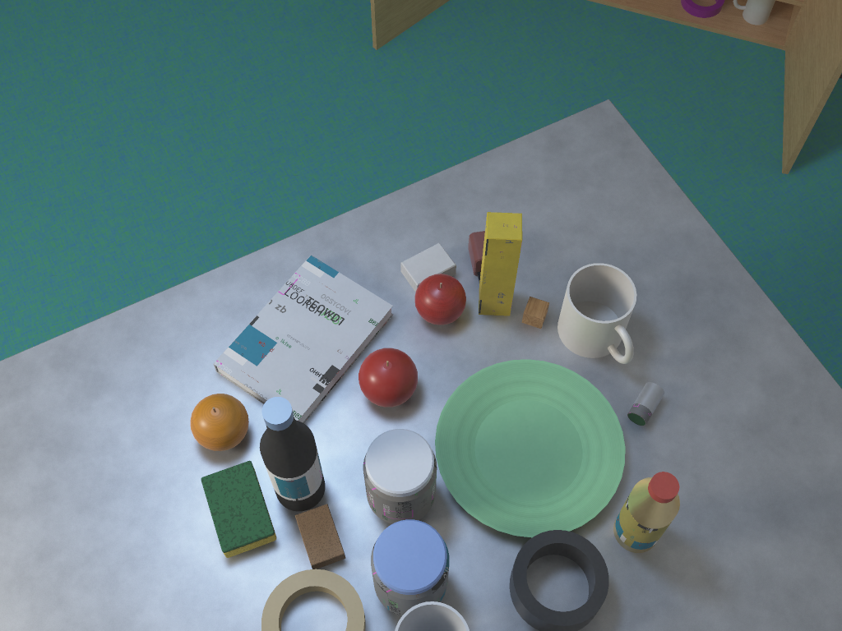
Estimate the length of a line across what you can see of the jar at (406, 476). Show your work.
Real size ≈ 7.9 cm
Edge pixels: (364, 476), (436, 476)
Size in the image = 436 − 364 = 72 px
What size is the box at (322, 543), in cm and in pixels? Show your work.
Real size ≈ 6.6 cm
Edge pixels: (311, 510), (329, 563)
Size in the image = √((329 − 311)² + (563 − 510)²) = 56 px
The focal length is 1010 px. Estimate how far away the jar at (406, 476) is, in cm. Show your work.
Depth = focal length × real size / size in the image = 1010 × 7.9 / 72 = 110.8 cm
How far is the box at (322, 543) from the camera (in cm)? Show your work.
Depth = focal length × real size / size in the image = 1010 × 6.6 / 56 = 119.0 cm
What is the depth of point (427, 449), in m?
1.123
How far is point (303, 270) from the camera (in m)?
1.335
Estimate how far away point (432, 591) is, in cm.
106.7
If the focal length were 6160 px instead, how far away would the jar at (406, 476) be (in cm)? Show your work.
Depth = focal length × real size / size in the image = 6160 × 7.9 / 72 = 675.9 cm
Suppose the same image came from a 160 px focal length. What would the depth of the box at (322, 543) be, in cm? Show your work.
Depth = focal length × real size / size in the image = 160 × 6.6 / 56 = 18.9 cm
